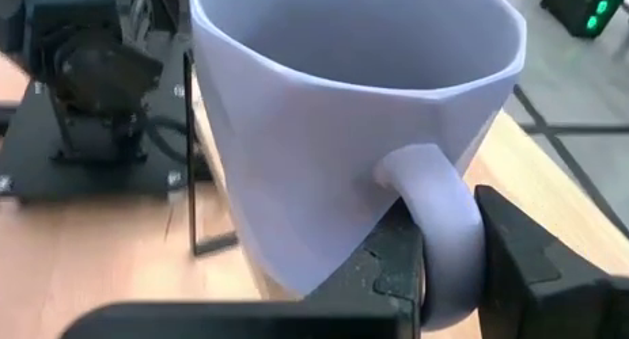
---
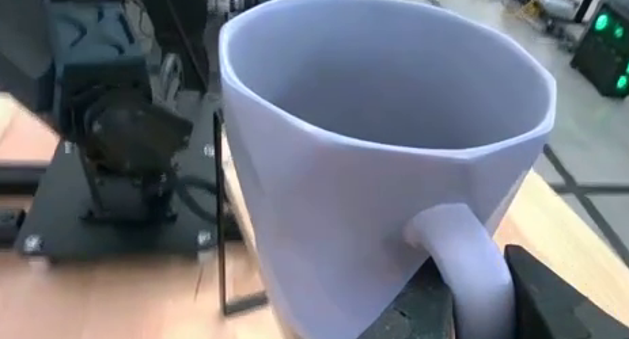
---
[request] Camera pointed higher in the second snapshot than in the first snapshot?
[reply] yes
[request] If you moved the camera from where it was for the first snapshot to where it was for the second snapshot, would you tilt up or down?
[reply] up
